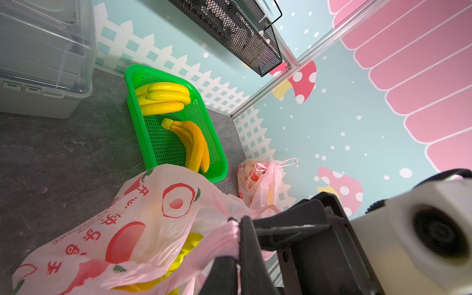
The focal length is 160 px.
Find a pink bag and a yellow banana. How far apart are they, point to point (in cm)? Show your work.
Pink bag: at (259, 174), depth ≈ 65.2 cm
Yellow banana: at (159, 95), depth ≈ 49.5 cm
Offset across the image ≈ 40.7 cm
Depth offset = 65.2 − 49.5 = 15.7 cm
Total distance = √(offset across the image² + depth offset²) = √(40.7² + 15.7²) = 43.6 cm
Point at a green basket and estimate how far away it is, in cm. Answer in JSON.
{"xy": [163, 150], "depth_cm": 52.1}
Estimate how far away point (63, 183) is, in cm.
32.3
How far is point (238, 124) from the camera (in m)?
1.038
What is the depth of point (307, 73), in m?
0.803
